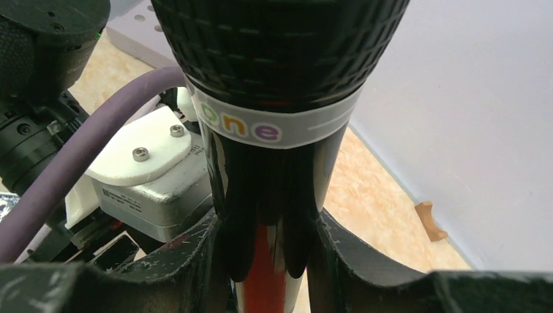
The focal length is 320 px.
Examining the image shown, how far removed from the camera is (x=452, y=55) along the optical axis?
552 mm

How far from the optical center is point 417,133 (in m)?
0.64

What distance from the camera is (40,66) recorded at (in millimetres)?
134

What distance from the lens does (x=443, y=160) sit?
61.9cm

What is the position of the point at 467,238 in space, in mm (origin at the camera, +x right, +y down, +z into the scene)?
(387, 165, 629)

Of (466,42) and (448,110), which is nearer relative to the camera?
(466,42)

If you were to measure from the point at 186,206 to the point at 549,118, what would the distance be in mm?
582

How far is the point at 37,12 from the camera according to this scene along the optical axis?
0.12 metres

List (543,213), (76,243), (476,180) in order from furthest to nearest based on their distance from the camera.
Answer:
(476,180) → (543,213) → (76,243)

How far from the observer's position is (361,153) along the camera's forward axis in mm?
688

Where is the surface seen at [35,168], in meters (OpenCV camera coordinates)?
(-0.123, 0.006, 0.160)

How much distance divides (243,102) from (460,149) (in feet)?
2.08

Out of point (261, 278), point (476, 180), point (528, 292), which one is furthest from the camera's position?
point (476, 180)

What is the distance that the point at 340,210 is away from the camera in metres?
0.58

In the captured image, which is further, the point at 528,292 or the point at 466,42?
the point at 466,42

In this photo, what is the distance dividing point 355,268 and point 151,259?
0.05 meters

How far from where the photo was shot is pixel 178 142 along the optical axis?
0.12 metres

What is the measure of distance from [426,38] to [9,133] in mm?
618

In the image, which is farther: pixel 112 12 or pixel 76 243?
pixel 112 12

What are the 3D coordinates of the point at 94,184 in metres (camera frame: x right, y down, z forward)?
(-0.071, 0.011, 0.122)

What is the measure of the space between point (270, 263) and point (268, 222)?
0.94 inches

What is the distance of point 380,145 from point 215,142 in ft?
2.25

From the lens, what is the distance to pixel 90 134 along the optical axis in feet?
0.29
